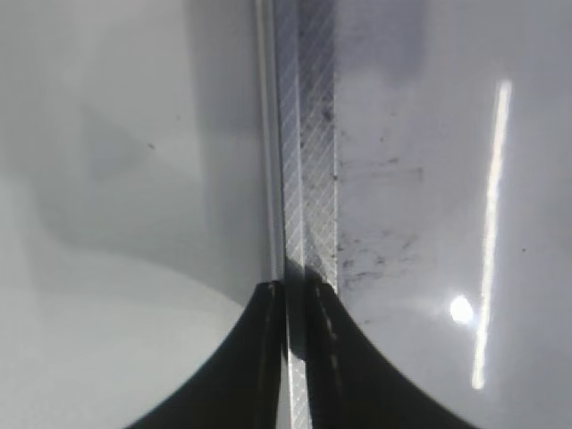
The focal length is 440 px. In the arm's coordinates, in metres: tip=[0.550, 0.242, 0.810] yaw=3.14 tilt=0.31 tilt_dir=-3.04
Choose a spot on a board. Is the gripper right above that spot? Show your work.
Board: pixel (376, 250)
Spot straight below the gripper: (292, 322)
Offset right in the image ≈ 0.022 m
Offset up in the image ≈ 0.020 m
Image right, in the arm's axes = (cos(yaw), sin(yaw)) = (cos(3.14), sin(3.14)) = (-1.000, 0.002)
Image up, in the arm's axes = (-sin(yaw), cos(yaw)) = (-0.002, -1.000)
Move = offset right × image right + offset up × image up = 0.022 × (-1.000, 0.002) + 0.020 × (-0.002, -1.000) = (-0.022, -0.020) m
Goal = tip + move = (0.550, 0.242) + (-0.022, -0.020) = (0.528, 0.222) m
Length of the move = √((-0.022)² + (-0.020)²) = 0.030 m
Lined up (within 0.02 m)? 0.030 ≥ 0.02, so no
